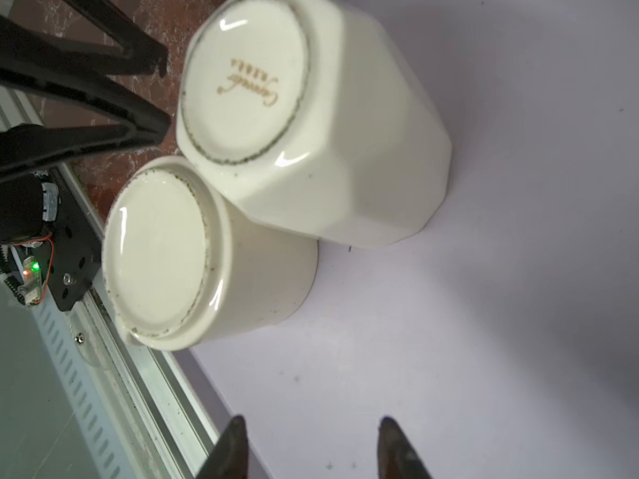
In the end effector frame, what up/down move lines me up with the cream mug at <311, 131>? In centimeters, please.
6.7 up
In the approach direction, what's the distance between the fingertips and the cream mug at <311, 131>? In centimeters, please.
2.9
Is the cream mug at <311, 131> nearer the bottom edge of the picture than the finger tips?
no
